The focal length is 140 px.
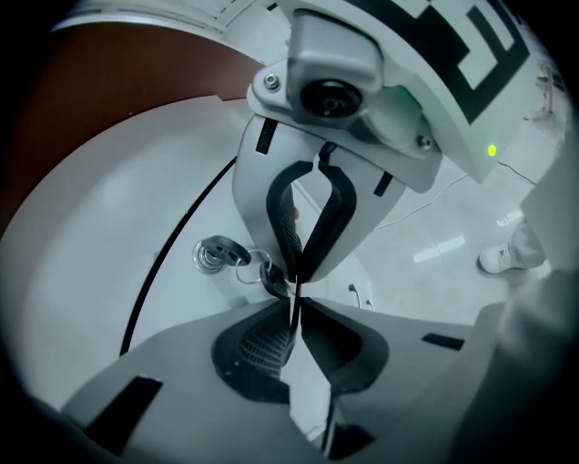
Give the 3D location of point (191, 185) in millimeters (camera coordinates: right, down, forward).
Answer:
(-130, -62, 157)

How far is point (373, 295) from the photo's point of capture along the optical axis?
0.465 metres

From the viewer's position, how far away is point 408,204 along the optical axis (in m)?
0.420

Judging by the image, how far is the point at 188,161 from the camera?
0.536ft

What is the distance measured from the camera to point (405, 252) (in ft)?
1.407

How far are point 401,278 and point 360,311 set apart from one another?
0.555 metres

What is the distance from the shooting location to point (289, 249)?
121mm

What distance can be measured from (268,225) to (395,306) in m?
0.615

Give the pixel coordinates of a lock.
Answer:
(208,261)

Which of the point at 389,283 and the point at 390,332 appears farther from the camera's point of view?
the point at 389,283

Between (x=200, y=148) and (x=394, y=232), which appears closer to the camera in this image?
(x=200, y=148)

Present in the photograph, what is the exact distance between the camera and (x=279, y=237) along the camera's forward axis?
12.1 centimetres

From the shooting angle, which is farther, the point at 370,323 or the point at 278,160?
the point at 278,160

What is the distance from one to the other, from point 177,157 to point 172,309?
194mm

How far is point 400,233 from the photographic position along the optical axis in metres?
0.437

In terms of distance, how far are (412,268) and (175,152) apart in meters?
0.735

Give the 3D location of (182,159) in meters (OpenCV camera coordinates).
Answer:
(-0.154, -0.103, 0.157)

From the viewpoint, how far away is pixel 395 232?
0.442m
